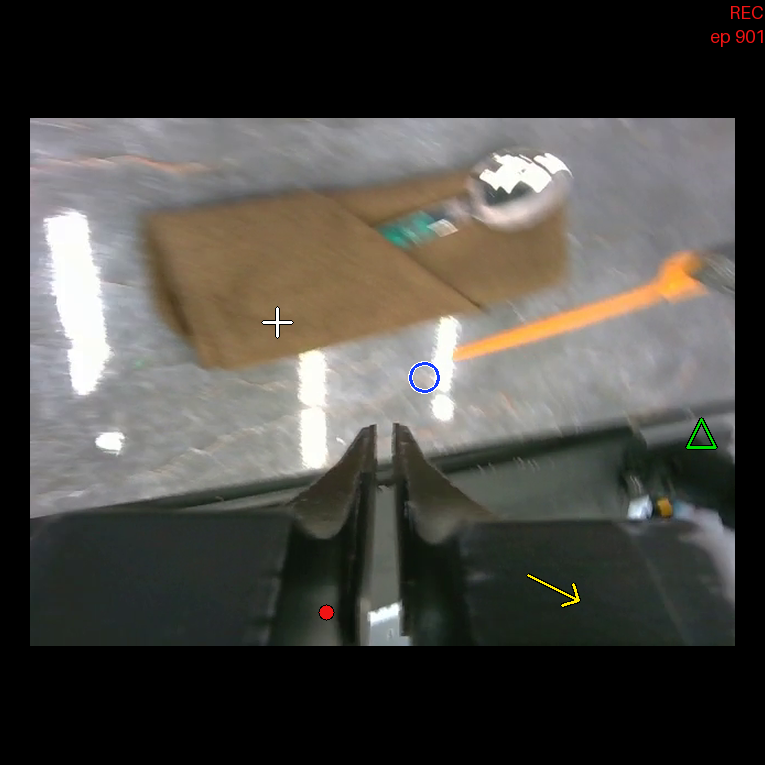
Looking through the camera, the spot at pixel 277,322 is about 22.9 centimetres away.
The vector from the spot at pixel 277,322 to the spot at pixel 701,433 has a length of 50.7 centimetres.
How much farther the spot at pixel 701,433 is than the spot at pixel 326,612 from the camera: 43.4 centimetres.
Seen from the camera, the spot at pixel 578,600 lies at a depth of 3.0 centimetres.
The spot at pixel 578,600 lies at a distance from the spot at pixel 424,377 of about 28.0 centimetres.
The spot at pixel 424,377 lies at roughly 30.9 centimetres from the camera.
